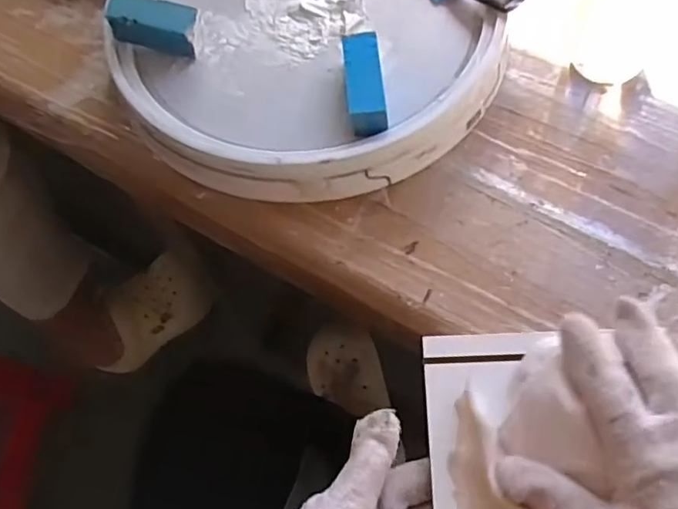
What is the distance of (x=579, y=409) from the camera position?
288 millimetres

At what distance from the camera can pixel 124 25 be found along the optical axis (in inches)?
17.46

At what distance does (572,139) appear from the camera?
424mm

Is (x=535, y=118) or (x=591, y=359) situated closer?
(x=591, y=359)

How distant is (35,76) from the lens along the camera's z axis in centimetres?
50.3

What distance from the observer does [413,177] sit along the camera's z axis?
419mm

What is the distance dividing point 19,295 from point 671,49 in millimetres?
766

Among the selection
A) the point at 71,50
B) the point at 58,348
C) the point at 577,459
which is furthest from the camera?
the point at 58,348

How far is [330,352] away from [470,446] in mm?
556

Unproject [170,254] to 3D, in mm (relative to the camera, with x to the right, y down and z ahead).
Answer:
(-252, 2, 915)

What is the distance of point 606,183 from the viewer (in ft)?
1.33

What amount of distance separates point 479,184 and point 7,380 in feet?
3.18

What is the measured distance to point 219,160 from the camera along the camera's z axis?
405 mm

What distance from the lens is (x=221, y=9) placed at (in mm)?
482

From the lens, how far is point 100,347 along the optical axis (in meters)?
1.14

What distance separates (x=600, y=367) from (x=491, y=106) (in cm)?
22.6

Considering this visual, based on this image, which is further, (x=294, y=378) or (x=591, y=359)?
(x=294, y=378)

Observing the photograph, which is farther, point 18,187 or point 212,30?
point 18,187

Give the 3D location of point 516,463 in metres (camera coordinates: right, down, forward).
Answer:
(0.091, 0.107, 0.292)

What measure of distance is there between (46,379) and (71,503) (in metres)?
0.27

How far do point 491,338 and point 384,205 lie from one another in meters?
0.12

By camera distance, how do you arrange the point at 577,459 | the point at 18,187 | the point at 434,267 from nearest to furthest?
the point at 577,459
the point at 434,267
the point at 18,187

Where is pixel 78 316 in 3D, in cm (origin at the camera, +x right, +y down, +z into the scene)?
(-47.0, 11.6, 109.7)
